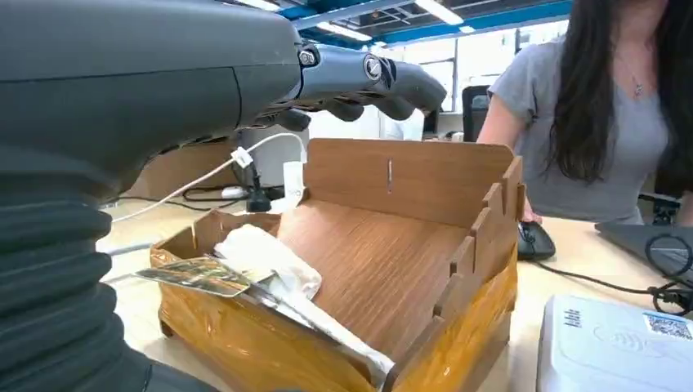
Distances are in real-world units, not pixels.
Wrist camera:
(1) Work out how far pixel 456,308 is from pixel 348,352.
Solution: 5.5cm
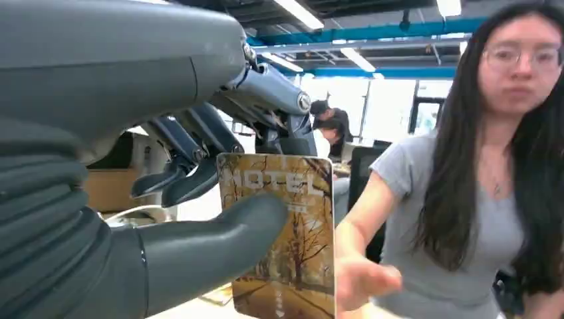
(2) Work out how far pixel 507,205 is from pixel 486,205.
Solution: 3.8cm
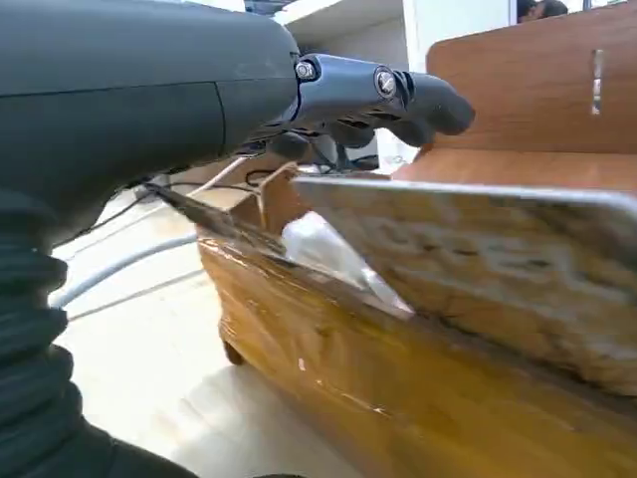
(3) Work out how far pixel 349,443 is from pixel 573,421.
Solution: 9.0cm
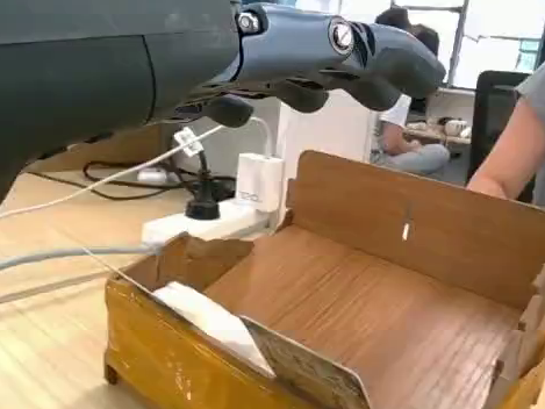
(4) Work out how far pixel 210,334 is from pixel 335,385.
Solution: 9.3cm
